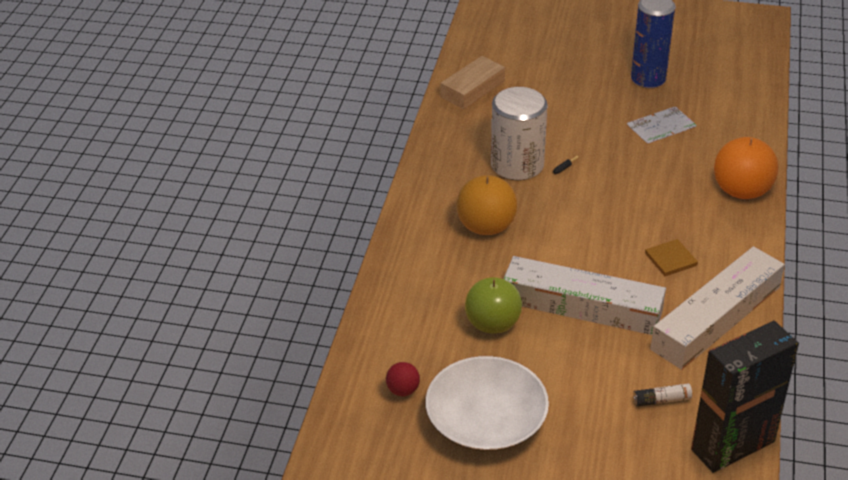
From the camera's viewpoint, the farther of the spot at (276, 97) and the block located at (472, 82) is the spot at (276, 97).
The can located at (652, 42) lies at roughly 1.9m from the camera.
The camera sees the box located at (587, 295) at a depth of 1.6m.
As for the spot at (148, 130) and the ball located at (402, 379), the farther away is the spot at (148, 130).
Seen from the camera, the spot at (121, 160) lies at a depth of 3.2m.
